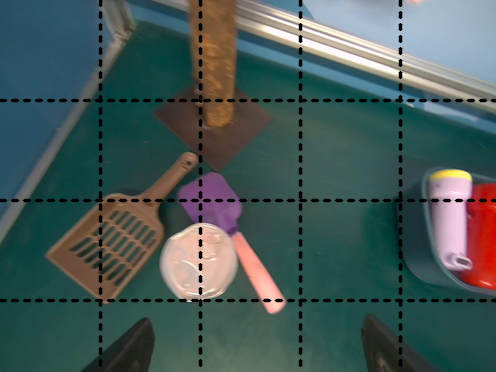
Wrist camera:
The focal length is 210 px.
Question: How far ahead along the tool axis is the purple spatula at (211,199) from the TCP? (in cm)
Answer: 19.1 cm

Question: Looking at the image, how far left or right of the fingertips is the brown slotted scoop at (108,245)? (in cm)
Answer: Left by 18.7 cm

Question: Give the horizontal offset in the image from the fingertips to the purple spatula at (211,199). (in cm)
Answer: Left by 6.3 cm

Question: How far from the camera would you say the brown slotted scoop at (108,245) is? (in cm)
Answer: 26.1 cm

